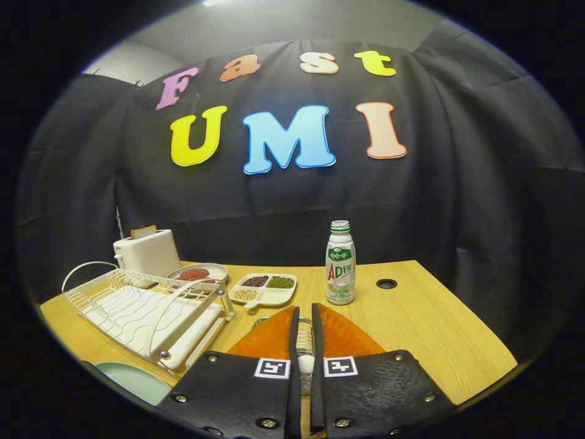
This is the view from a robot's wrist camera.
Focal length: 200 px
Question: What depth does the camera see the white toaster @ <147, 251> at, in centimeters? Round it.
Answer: The depth is 48 cm.

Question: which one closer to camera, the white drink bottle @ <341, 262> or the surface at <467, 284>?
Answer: That's the white drink bottle @ <341, 262>.

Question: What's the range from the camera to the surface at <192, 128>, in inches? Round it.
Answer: The depth is 29 in.

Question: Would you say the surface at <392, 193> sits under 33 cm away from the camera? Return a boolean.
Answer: false

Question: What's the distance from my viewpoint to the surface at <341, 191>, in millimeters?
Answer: It's about 688 mm away.

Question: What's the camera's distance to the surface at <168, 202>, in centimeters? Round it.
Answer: The surface at <168, 202> sits about 79 cm away.

